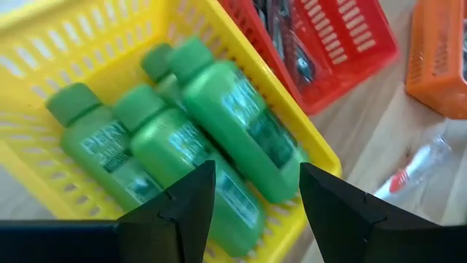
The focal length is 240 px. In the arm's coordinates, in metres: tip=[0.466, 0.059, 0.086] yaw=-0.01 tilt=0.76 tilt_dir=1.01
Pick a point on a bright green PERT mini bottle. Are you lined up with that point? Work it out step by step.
Bright green PERT mini bottle: pixel (236, 128)
Where the gripper would land if lowered vertically: (200, 185)
Gap right in the image ≈ 0.000 m
Gap up in the image ≈ 0.028 m
Image right, in the arm's axes = (cos(yaw), sin(yaw)) = (cos(-0.01), sin(-0.01)) = (1.000, -0.010)
Image up, in the arm's axes = (-sin(yaw), cos(yaw)) = (0.010, 1.000)
Move = gap right × image right + gap up × image up = 0.000 × (1.000, -0.010) + 0.028 × (0.010, 1.000) = (0.000, 0.028) m
New position = tip + move = (0.466, 0.059) + (0.000, 0.028) = (0.466, 0.087) m
Distance to move = √(0.000² + 0.028²) = 0.028 m
Lined up (within 0.02 m)? 0.028 ≥ 0.02, so no
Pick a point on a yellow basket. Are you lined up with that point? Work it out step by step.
Yellow basket: pixel (111, 25)
Where the gripper would land if lowered vertically: (200, 185)
Gap right in the image ≈ -0.073 m
Gap up in the image ≈ 0.092 m
Image right, in the arm's axes = (cos(yaw), sin(yaw)) = (cos(-0.01), sin(-0.01)) = (1.000, -0.010)
Image up, in the arm's axes = (-sin(yaw), cos(yaw)) = (0.010, 1.000)
Move = gap right × image right + gap up × image up = -0.073 × (1.000, -0.010) + 0.092 × (0.010, 1.000) = (-0.072, 0.093) m
New position = tip + move = (0.466, 0.059) + (-0.072, 0.093) = (0.394, 0.152) m
Distance to move = √((-0.072)² + 0.093²) = 0.118 m
Lined up (within 0.02 m)? 0.118 ≥ 0.02, so no
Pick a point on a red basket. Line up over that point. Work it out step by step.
Red basket: pixel (341, 26)
Where the gripper would land if lowered vertically: (200, 185)
Gap right in the image ≈ 0.134 m
Gap up in the image ≈ 0.164 m
Image right, in the arm's axes = (cos(yaw), sin(yaw)) = (cos(-0.01), sin(-0.01)) = (1.000, -0.010)
Image up, in the arm's axes = (-sin(yaw), cos(yaw)) = (0.010, 1.000)
Move = gap right × image right + gap up × image up = 0.134 × (1.000, -0.010) + 0.164 × (0.010, 1.000) = (0.136, 0.163) m
New position = tip + move = (0.466, 0.059) + (0.136, 0.163) = (0.602, 0.222) m
Distance to move = √(0.136² + 0.163²) = 0.212 m
Lined up to begin with (within 0.02 m)? 0.212 ≥ 0.02, so no
